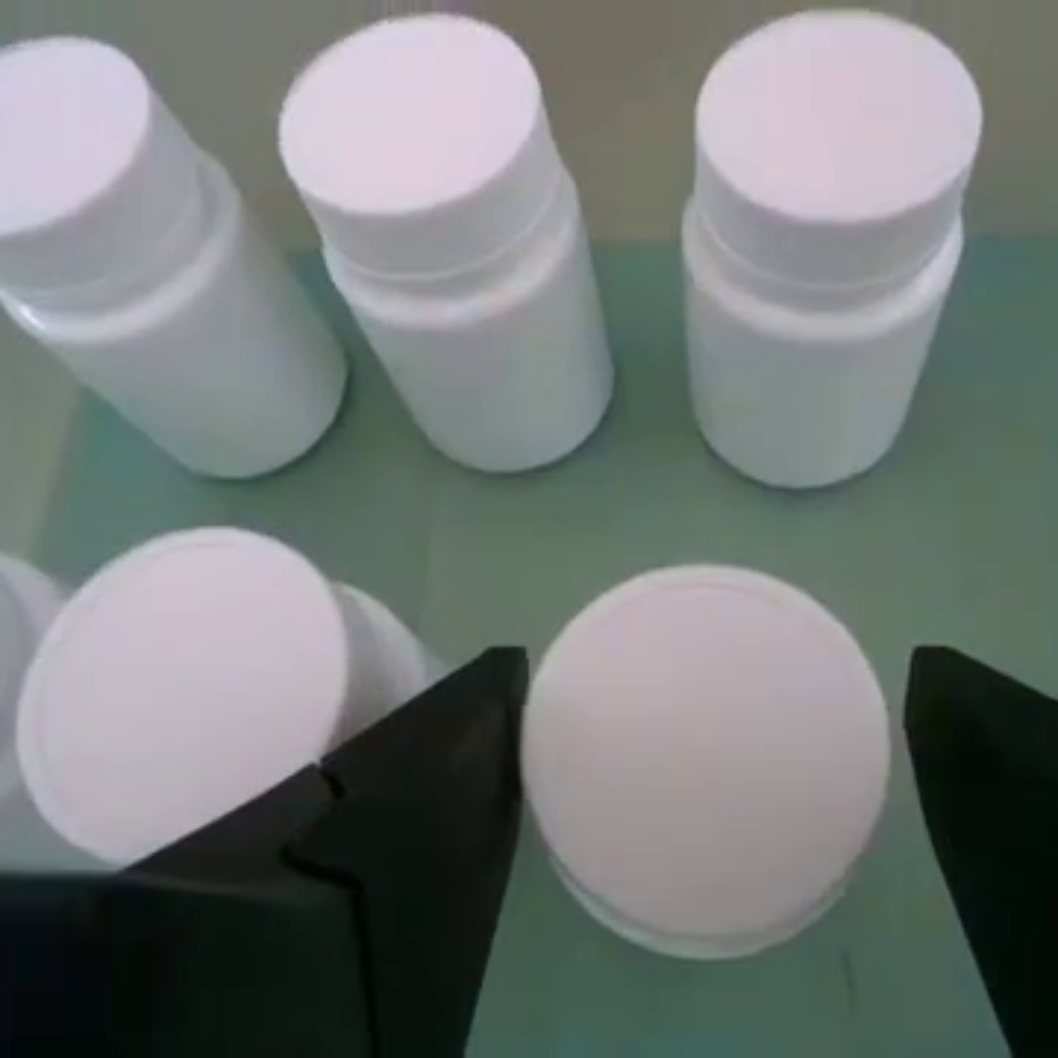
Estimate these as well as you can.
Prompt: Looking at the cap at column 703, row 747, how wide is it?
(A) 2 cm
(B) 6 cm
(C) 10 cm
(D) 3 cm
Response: (D) 3 cm

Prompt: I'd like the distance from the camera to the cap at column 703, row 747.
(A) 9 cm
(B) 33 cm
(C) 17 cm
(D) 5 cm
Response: (A) 9 cm

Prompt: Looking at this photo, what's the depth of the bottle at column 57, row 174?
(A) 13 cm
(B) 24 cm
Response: (A) 13 cm

